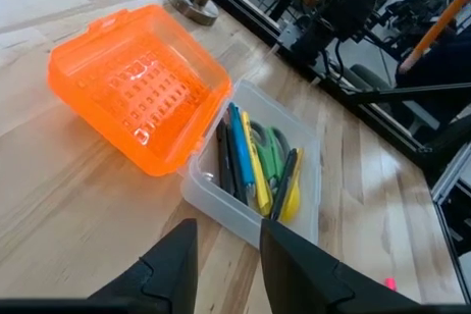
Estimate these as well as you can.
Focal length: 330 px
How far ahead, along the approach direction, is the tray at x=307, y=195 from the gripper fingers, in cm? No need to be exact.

26

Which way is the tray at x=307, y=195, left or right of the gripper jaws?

right

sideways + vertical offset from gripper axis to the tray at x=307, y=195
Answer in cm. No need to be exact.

right 11; down 9

